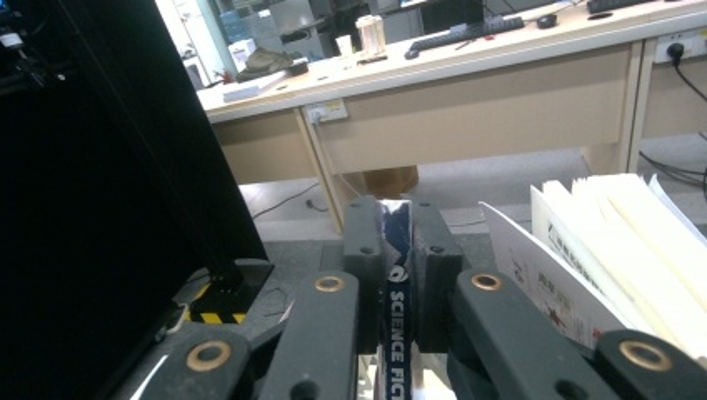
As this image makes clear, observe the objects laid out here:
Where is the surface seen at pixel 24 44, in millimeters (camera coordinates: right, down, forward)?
(-929, -442, 1018)

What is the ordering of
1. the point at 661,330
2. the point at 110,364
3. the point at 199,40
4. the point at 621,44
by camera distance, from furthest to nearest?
the point at 199,40
the point at 110,364
the point at 621,44
the point at 661,330

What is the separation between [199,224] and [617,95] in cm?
158.4

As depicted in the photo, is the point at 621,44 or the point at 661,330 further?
the point at 621,44

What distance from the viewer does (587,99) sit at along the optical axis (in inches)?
47.92

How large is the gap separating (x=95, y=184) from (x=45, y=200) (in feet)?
0.525

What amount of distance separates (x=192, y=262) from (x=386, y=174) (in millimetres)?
1034

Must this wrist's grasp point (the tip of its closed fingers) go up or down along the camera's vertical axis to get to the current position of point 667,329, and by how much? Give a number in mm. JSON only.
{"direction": "down", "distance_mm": 32}

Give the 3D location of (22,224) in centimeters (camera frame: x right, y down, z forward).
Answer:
(-95.8, 6.9, 104.2)

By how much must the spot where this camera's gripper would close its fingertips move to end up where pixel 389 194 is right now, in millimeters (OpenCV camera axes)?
(186, -41, 1854)

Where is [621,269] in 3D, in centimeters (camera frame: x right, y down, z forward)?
(9.7, 2.5, 13.0)

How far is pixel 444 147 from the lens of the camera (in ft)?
4.766

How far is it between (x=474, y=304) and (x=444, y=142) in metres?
1.438

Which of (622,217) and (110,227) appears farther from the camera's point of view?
(110,227)

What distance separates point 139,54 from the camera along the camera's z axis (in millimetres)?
1159

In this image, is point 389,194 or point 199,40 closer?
point 389,194

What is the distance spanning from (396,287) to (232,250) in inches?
62.76

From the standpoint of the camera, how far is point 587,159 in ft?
5.685

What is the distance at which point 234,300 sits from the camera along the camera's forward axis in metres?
1.544

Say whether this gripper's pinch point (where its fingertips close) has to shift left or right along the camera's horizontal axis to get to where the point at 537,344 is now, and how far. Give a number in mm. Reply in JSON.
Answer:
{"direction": "right", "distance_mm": 19}

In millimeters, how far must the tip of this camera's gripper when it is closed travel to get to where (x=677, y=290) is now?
100

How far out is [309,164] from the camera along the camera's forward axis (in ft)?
5.483

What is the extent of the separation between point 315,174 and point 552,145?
980 millimetres

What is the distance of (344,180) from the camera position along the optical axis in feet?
5.758

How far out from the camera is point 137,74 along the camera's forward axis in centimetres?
119.0

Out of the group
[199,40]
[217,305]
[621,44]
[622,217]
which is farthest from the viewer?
[199,40]

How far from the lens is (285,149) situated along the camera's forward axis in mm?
1654
